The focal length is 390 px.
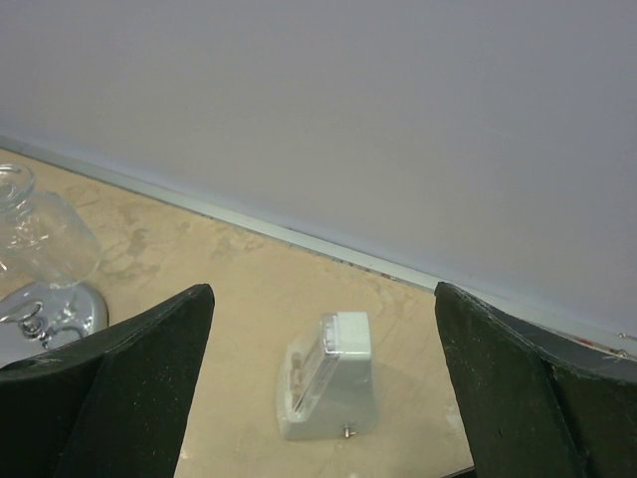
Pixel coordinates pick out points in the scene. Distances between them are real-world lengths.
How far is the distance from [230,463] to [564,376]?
431mm

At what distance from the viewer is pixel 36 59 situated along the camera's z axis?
1.660ft

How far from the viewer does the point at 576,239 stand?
0.429 metres

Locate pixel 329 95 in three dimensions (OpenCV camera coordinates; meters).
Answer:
(0.004, -0.151, 0.394)

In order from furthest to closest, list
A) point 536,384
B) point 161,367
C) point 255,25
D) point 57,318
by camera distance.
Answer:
point 57,318
point 255,25
point 161,367
point 536,384

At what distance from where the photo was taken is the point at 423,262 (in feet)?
1.825

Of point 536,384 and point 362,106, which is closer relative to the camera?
point 536,384

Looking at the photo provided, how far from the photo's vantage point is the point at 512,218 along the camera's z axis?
43.9 cm

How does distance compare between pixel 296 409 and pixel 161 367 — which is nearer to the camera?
pixel 161 367

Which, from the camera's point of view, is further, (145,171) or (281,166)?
(145,171)

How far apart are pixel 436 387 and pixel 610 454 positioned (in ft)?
1.437

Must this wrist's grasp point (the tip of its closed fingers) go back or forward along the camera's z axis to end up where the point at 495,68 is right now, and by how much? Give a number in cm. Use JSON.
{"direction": "forward", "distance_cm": 16.8}

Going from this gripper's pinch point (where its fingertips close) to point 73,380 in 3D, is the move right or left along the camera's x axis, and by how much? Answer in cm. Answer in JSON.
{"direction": "left", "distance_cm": 4.5}

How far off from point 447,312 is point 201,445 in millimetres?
391

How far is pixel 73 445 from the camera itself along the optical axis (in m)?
0.072

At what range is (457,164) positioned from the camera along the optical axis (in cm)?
40.7

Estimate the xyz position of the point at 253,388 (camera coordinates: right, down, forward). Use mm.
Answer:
(-85, 168, 456)

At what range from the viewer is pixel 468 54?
1.037ft

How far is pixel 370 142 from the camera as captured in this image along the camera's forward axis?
0.425 m

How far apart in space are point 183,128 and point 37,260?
0.815ft

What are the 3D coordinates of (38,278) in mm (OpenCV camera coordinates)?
(-271, 31, 364)

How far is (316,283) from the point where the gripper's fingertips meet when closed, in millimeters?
387

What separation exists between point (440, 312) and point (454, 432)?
0.365 meters

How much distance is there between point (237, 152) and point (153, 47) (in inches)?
5.89

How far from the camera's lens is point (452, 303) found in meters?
0.127

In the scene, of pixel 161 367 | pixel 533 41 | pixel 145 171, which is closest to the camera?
pixel 161 367

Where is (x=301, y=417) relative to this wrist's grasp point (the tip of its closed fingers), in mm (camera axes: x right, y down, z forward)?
(-23, 148, 226)
